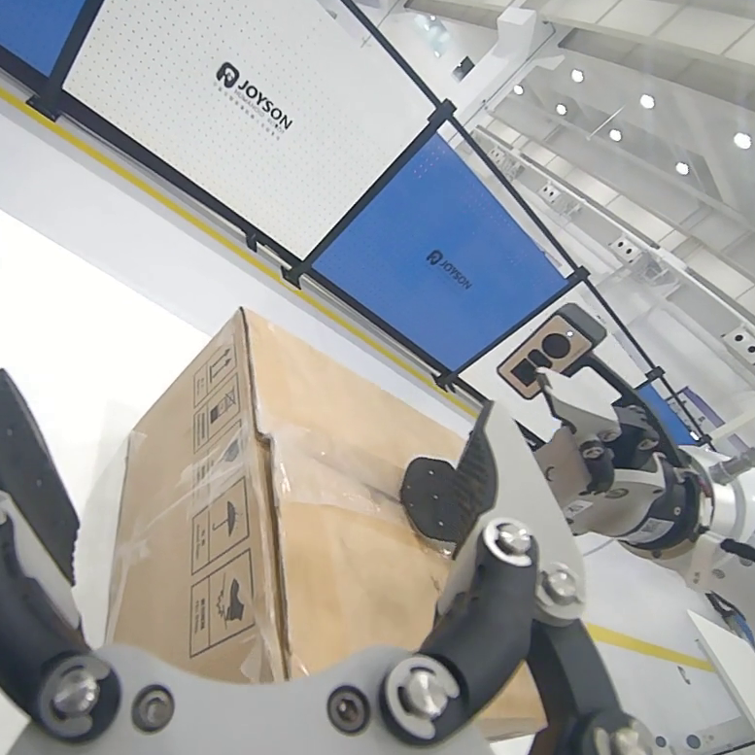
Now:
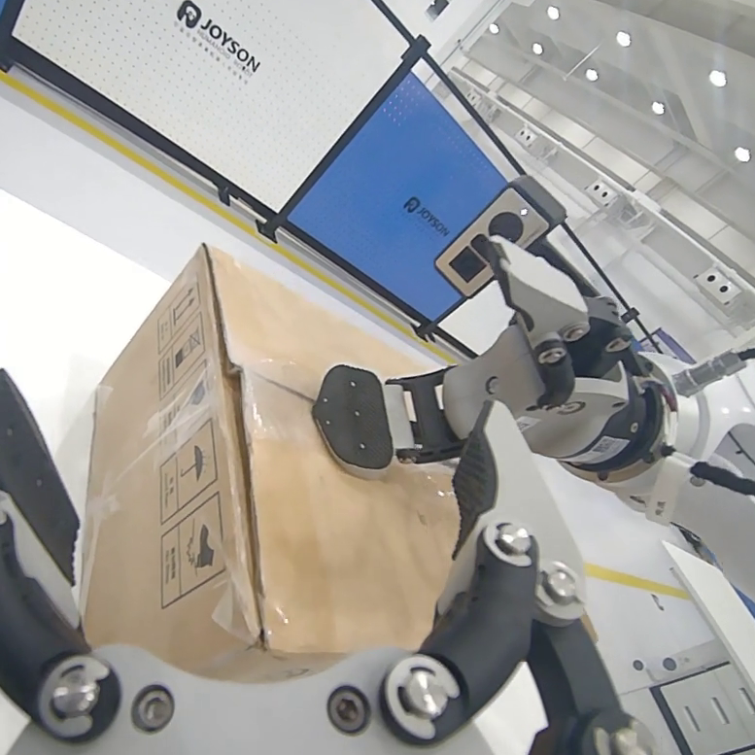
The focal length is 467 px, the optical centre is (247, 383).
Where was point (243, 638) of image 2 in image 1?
hidden
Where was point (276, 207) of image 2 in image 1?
[301, 255]
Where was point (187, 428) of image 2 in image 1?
[220, 483]
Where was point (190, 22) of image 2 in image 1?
[228, 83]
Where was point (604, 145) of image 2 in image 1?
[628, 203]
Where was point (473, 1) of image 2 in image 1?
[499, 64]
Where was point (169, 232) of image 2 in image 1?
[201, 278]
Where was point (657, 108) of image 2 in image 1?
[681, 168]
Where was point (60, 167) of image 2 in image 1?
[98, 211]
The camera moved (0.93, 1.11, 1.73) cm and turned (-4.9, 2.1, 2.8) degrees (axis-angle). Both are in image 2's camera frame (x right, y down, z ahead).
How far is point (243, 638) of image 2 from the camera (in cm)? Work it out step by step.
In image 1: hidden, so can't triangulate
Estimated depth ≈ 16.1 cm
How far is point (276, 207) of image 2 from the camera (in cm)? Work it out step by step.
In image 1: (301, 255)
Lens distortion: small
Without the rotation = (301, 255) rotated by (4.9, -2.1, -2.8) degrees = (278, 209)
Disparity in x = 278 − 276 = 2 px, too small to triangulate
Estimated depth ≈ 260.8 cm
